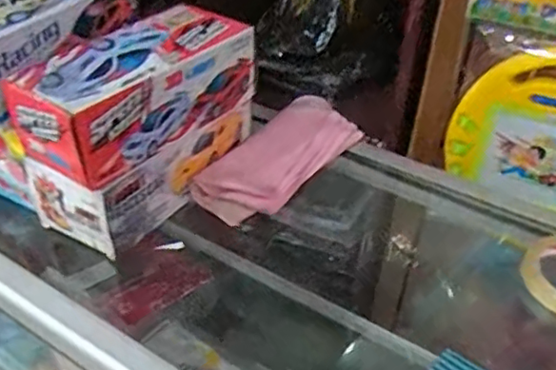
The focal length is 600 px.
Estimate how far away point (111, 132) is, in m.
0.50
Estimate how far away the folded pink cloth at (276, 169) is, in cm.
62.6
